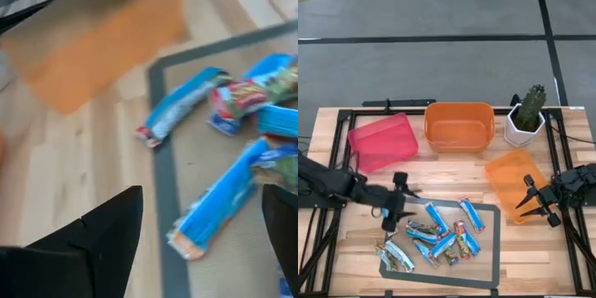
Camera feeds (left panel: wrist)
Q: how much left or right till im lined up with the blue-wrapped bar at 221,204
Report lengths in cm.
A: right by 2.6
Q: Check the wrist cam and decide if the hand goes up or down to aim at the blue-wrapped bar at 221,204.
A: down
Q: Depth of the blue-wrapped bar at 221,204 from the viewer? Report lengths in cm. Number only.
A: 23.9
